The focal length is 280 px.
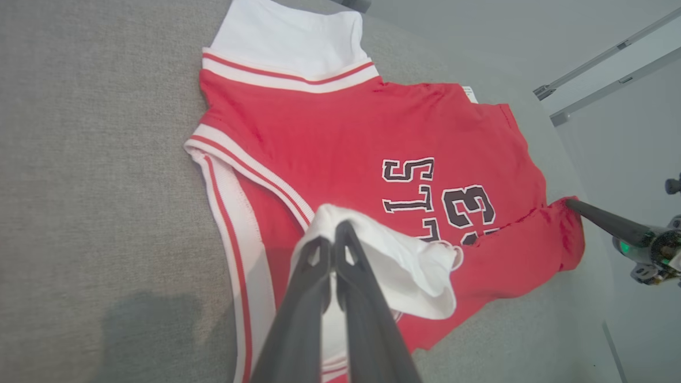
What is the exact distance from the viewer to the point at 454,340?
0.24 meters

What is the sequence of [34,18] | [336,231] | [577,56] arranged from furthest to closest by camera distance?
[577,56]
[34,18]
[336,231]

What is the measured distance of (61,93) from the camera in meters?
0.14

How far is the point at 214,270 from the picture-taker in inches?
5.88

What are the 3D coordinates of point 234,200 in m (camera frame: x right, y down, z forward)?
(-0.063, 0.005, 0.167)

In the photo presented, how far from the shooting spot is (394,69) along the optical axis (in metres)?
0.32

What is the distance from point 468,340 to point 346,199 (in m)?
0.17

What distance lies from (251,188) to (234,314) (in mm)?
74

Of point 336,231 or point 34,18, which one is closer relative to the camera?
point 336,231

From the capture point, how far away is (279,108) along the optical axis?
0.20 m

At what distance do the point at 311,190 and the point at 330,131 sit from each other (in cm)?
5.4

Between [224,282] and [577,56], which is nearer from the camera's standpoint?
[224,282]

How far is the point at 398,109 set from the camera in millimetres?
274

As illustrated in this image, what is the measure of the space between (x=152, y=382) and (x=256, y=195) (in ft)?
0.35

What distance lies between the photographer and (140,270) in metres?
0.13

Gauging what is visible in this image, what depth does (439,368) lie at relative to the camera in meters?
0.22

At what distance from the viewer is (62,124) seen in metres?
0.14

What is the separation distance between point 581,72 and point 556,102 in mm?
129

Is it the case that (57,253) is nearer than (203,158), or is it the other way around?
(57,253)

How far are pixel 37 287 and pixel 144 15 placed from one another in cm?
17.3

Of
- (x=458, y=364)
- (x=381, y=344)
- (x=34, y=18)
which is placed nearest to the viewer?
(x=381, y=344)

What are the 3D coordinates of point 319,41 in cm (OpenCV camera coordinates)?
(-1.9, -13.3, 25.5)

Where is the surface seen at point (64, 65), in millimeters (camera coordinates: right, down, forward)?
(-149, -69, 147)
